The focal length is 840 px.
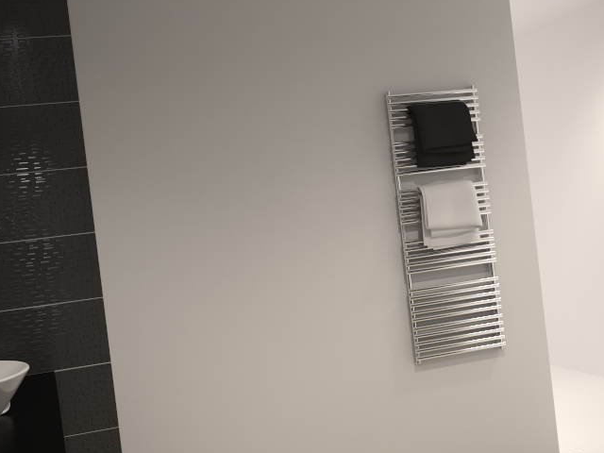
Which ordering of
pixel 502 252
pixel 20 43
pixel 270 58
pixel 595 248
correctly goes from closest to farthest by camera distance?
1. pixel 20 43
2. pixel 270 58
3. pixel 502 252
4. pixel 595 248

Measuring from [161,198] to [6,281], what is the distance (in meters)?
0.74

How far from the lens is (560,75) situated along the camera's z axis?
5.98 m

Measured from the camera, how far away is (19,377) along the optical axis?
83.8 inches

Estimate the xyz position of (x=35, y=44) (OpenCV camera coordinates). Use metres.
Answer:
(-1.12, -0.76, 3.48)

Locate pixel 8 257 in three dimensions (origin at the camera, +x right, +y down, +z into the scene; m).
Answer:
(-1.21, 0.13, 3.43)

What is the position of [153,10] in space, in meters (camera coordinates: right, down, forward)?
(-0.65, -0.94, 3.64)

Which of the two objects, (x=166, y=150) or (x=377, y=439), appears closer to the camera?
(x=166, y=150)

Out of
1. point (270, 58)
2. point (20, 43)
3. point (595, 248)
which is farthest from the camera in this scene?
point (595, 248)

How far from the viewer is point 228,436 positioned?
370 cm

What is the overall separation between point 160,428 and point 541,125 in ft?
12.8

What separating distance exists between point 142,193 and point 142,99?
41 centimetres

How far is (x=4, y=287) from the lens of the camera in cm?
342

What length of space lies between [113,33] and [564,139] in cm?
362

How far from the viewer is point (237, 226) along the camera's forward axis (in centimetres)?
373

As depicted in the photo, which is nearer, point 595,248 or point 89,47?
point 89,47

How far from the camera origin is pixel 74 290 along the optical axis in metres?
3.50

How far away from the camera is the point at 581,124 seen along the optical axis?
581 centimetres

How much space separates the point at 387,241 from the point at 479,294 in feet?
1.74

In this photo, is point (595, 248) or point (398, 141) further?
point (595, 248)

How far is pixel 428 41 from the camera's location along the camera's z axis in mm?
4039

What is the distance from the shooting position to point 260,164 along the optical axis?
3768mm

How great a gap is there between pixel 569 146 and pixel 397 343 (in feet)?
8.89
